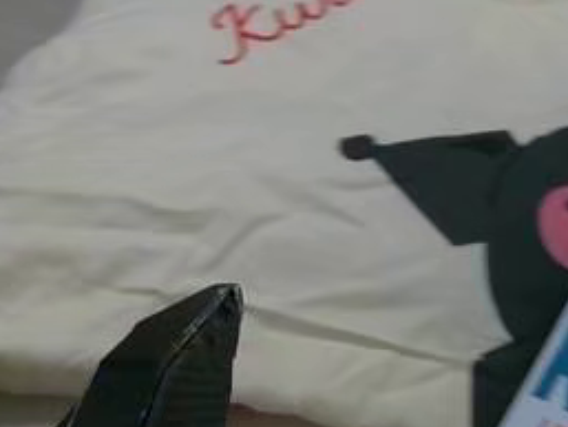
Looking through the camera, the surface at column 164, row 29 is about 21 inches away.
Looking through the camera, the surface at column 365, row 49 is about 19 inches away.
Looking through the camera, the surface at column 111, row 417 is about 3 inches away.
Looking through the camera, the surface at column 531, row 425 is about 15 inches away.
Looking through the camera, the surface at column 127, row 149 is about 19 inches away.
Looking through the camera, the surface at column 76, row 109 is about 20 inches away.
